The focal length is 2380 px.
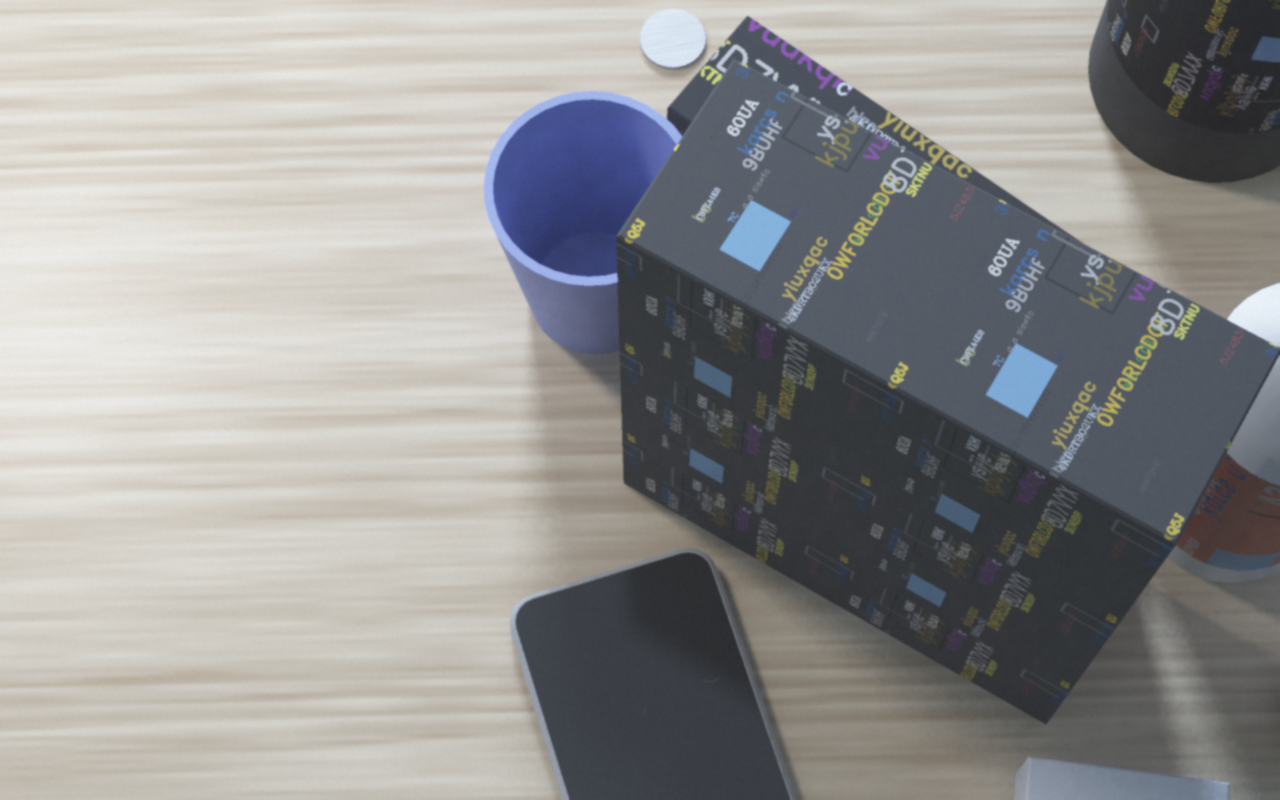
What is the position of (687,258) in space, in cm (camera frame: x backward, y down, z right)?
(-62.6, -3.7, 1.3)

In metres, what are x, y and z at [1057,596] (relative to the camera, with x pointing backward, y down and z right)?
(-0.680, 0.056, 0.119)

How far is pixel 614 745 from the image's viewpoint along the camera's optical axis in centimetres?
78.5

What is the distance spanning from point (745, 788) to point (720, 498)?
0.314 feet

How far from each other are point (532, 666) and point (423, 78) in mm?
229

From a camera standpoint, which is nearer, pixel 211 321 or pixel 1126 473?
pixel 1126 473

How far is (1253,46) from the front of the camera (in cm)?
77.1

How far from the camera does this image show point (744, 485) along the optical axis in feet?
2.466

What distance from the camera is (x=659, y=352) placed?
0.688 metres

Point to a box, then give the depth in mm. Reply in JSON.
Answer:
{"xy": [913, 390], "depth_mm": 613}

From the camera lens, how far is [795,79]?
837mm

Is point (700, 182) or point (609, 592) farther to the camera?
point (609, 592)

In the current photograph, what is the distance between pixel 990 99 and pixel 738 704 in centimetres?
24.8

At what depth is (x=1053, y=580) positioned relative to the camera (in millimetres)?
671

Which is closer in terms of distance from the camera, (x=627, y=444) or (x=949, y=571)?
(x=949, y=571)

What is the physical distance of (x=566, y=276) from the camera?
75.8cm

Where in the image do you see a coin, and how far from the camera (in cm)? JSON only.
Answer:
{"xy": [672, 39], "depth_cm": 88.3}

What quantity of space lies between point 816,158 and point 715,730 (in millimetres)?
231

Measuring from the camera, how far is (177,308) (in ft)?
2.783
